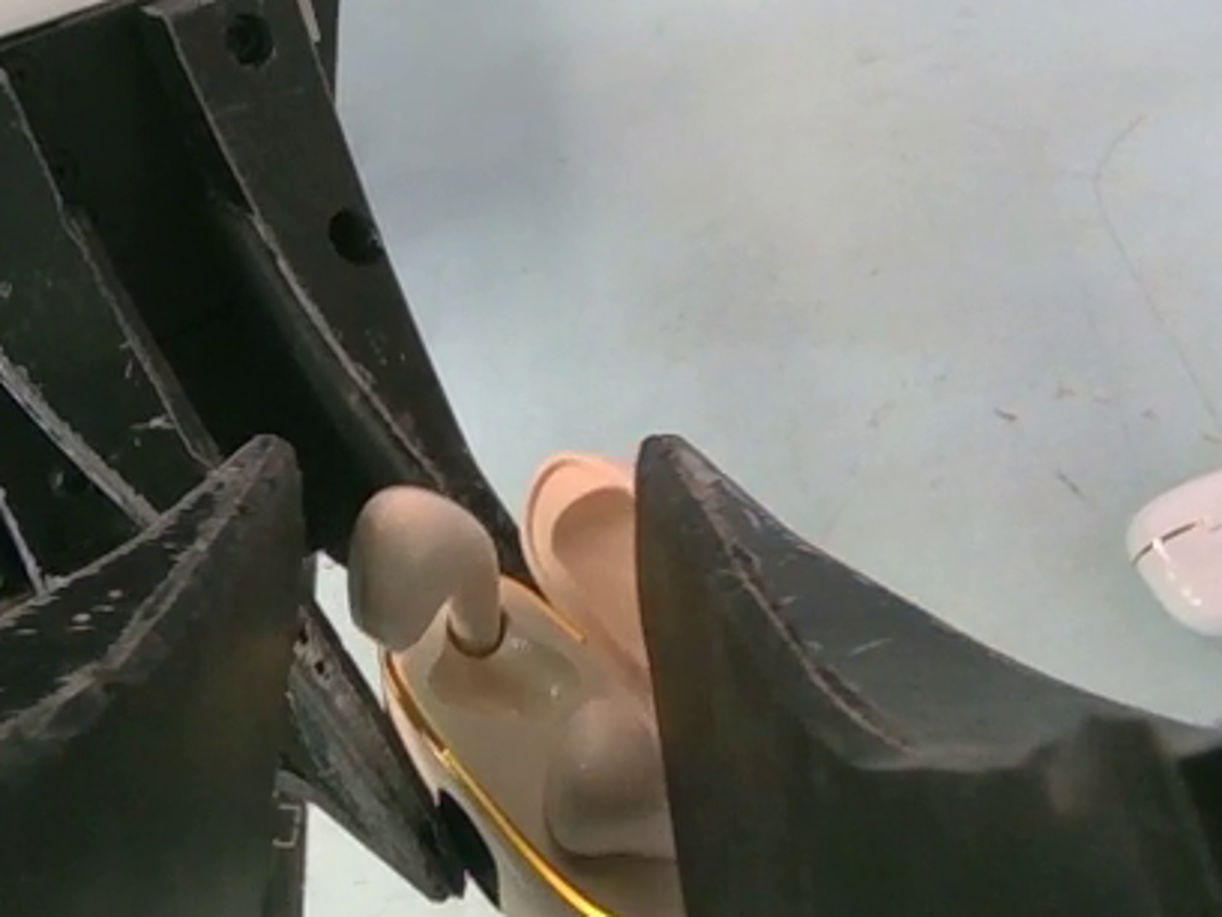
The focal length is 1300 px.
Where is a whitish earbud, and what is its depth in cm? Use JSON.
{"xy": [417, 552], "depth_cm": 14.6}
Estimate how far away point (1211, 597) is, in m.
0.371
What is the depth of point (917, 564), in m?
0.417
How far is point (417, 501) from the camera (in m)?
0.150
